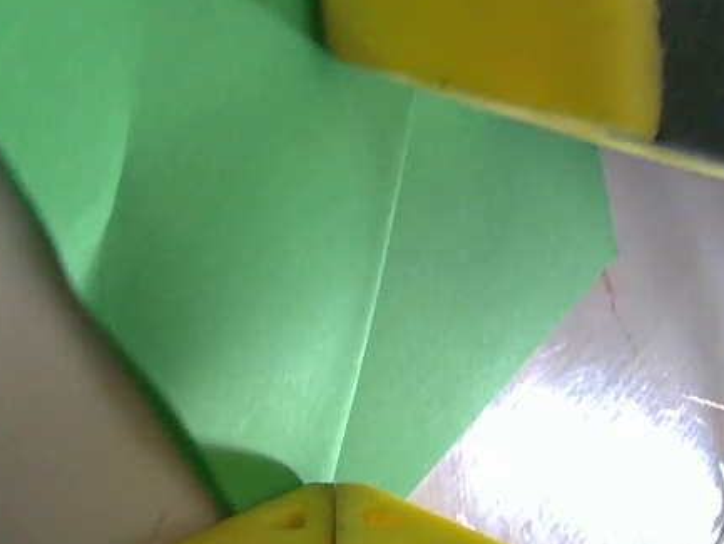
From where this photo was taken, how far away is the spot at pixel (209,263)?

about 7.6 centimeters

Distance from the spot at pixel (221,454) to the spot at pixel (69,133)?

about 4.2 centimeters

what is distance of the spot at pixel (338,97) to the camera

about 8.6 centimeters

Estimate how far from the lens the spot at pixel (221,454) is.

about 8.1 centimeters

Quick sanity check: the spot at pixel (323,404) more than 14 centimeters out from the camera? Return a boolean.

false

